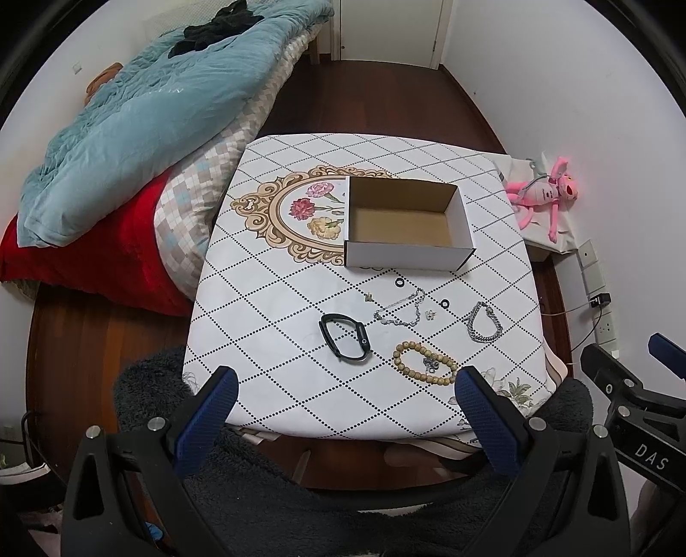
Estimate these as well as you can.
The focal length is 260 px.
<question>Relative to the camera, is the spot at [232, 207] nearer than the spot at [261, 78]? Yes or no?</question>
<answer>Yes.</answer>
<question>Please tell me the depth of the spot at [525, 397] as seen from the camera. [cm] Answer in a sentence.</question>
<answer>The spot at [525, 397] lies at roughly 30.9 cm from the camera.</answer>
<question>Estimate the distance that separates the spot at [423, 115] and the spot at [232, 207]. [cm] Answer in a sentence.</question>
<answer>A straight line from the spot at [423, 115] to the spot at [232, 207] would be 139.3 cm long.</answer>
